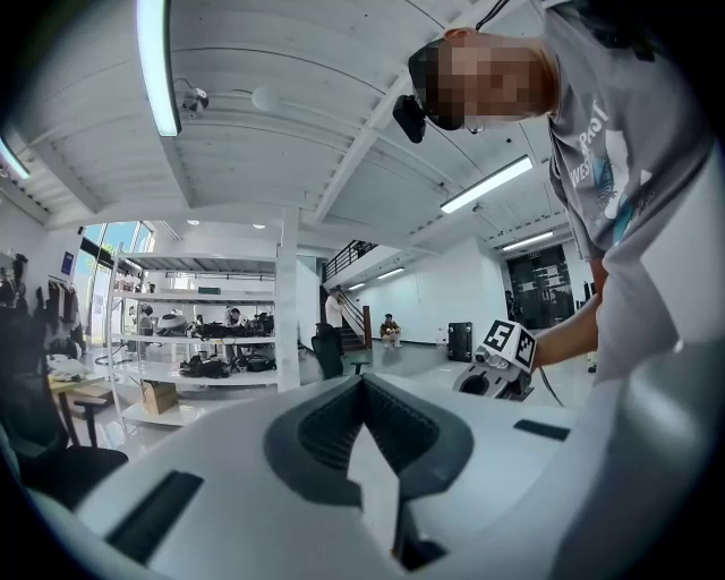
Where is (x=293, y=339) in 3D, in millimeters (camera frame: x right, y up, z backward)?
(-1008, -716, -2335)

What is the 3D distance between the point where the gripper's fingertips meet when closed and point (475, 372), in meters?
0.274

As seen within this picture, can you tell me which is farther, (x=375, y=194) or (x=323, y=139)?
(x=375, y=194)

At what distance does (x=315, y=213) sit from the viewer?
294.0cm

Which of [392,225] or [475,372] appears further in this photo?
[392,225]

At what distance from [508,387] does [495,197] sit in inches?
130.84

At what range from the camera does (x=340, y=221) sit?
3203 millimetres

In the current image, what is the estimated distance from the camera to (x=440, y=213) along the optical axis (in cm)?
319.9

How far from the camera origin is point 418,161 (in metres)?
1.933

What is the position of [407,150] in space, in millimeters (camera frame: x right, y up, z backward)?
(537, 1720, -1717)

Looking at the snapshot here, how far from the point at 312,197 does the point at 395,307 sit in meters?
3.594

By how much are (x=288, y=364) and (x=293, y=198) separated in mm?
2601

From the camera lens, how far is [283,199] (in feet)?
8.270

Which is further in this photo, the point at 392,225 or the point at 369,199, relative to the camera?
the point at 392,225

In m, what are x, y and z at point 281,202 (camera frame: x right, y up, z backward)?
(-1.397, 1.506, -2.573)

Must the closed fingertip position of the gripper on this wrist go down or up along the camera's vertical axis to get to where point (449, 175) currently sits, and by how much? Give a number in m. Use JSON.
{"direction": "up", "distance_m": 1.772}

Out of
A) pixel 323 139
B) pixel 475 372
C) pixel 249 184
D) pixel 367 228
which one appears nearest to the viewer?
pixel 475 372

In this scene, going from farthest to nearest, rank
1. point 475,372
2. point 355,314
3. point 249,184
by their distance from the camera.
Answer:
point 355,314
point 249,184
point 475,372

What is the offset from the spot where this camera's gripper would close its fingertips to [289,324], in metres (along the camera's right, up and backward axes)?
(-1.078, -0.446, -2.228)

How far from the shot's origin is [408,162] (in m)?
1.965

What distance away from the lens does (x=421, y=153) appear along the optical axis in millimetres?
1763

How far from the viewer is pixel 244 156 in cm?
153.8

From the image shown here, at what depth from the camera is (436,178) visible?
2.236 meters

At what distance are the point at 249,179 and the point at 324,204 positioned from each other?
1.196 meters

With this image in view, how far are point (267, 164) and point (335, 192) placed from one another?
102.0 cm

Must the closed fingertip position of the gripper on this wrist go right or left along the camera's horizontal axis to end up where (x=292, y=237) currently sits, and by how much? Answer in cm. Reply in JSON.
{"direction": "left", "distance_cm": 117.7}

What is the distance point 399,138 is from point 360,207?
1.495m
